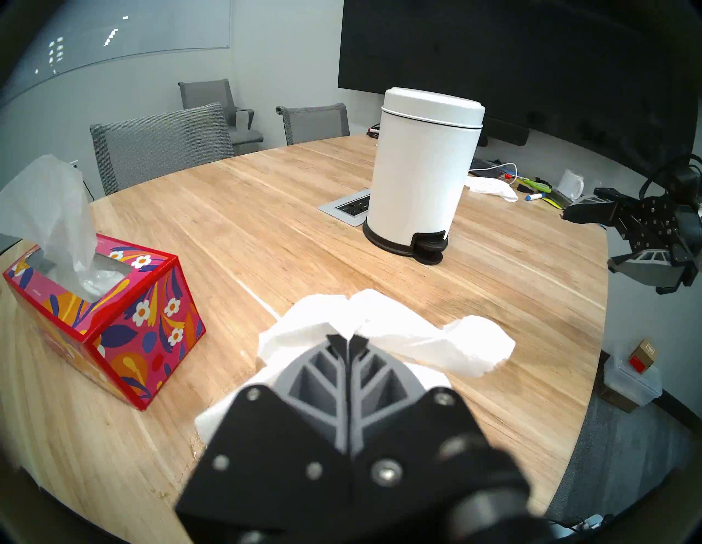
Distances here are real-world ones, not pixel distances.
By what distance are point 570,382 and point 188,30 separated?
2943mm

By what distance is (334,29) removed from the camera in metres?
1.359

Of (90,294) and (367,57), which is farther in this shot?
(367,57)

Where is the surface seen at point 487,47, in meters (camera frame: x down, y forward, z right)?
(-0.871, 0.870, 0.538)

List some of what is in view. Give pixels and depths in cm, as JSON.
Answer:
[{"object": "floral box", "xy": [113, 316], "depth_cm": 19.2}, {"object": "power outlet plate", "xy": [347, 207], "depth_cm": 64.8}]

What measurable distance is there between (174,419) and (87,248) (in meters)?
0.182

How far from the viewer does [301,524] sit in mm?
42

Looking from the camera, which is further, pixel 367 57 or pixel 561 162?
pixel 367 57

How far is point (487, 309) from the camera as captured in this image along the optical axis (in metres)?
0.410

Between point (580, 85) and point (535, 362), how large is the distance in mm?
1035

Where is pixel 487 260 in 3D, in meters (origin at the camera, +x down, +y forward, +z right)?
(-0.020, 0.522, 0.278)

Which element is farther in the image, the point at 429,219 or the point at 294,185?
the point at 294,185

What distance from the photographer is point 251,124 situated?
88.50 inches

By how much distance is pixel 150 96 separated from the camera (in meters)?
1.768

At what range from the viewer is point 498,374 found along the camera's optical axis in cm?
31.8

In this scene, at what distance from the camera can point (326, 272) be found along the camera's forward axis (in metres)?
0.445

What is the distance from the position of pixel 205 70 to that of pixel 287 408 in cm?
286.5

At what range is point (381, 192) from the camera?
475 mm
